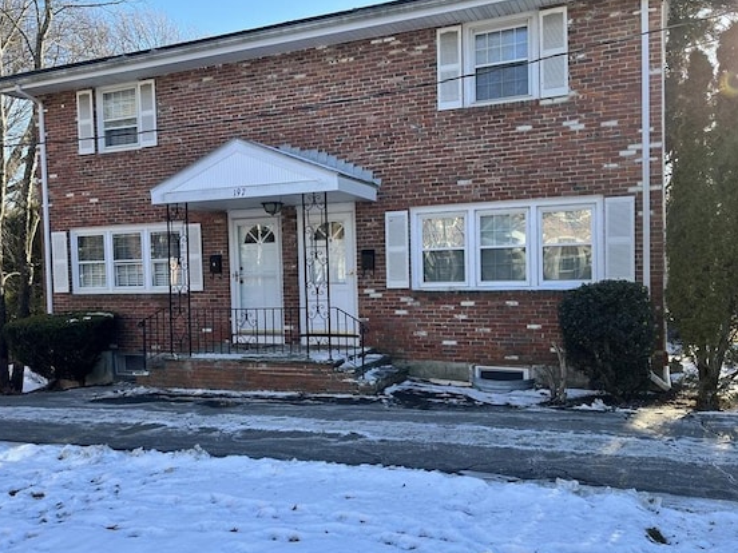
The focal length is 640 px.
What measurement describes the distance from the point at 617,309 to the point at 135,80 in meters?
9.20

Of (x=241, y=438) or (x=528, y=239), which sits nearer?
(x=241, y=438)

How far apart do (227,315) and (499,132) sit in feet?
18.2

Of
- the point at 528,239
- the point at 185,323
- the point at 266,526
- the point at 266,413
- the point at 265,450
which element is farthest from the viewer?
the point at 185,323

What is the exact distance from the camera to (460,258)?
980 centimetres

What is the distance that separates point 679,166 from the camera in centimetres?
803

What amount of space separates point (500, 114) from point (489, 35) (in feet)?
4.07

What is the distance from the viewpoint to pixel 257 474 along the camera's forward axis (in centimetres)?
528

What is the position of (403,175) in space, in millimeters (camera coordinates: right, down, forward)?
(530, -1579, 10008)

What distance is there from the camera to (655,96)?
8.81m

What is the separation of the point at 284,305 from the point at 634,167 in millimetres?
5842

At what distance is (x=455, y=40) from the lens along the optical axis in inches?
381

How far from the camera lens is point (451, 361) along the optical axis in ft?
32.0

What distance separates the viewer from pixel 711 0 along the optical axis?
50.8ft

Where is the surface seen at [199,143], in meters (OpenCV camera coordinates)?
(-3.01, -2.37, 11.27)

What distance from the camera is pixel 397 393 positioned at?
353 inches

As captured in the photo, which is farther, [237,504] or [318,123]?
[318,123]

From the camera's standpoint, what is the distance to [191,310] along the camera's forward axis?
1151 centimetres

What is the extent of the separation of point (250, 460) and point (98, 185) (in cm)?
831

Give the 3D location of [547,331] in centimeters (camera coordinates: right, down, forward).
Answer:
(257, 80, 924)

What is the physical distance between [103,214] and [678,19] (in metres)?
13.6

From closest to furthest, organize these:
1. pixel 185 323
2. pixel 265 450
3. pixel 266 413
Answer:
pixel 265 450 → pixel 266 413 → pixel 185 323

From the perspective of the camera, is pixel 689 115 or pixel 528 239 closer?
pixel 689 115
